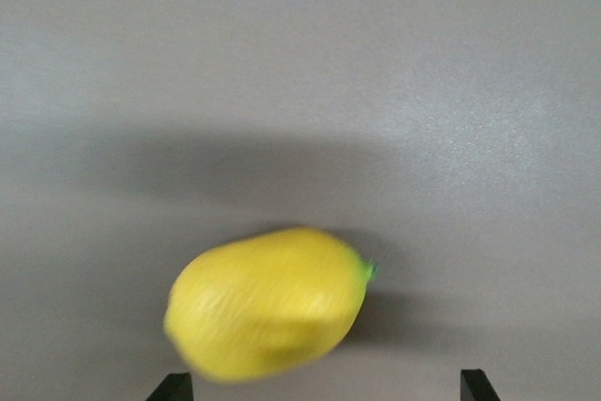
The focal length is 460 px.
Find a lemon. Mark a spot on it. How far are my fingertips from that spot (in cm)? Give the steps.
Where the fingertips would meet: pixel (328, 376), depth ≈ 16.4 cm
Lemon: pixel (263, 304), depth ≈ 18.4 cm
Forward = object depth − fingertip depth = 18.4 − 16.4 = 2.0 cm
Right of the fingertips ≈ -2.8 cm
Down from the fingertips ≈ -2.2 cm
Distance = √(forward² + right² + down²) = √(2.0² + (-2.8)² + (-2.2)²) = 4.1 cm
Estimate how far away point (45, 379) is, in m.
0.237
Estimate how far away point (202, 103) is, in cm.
21.8
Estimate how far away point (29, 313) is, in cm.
23.3
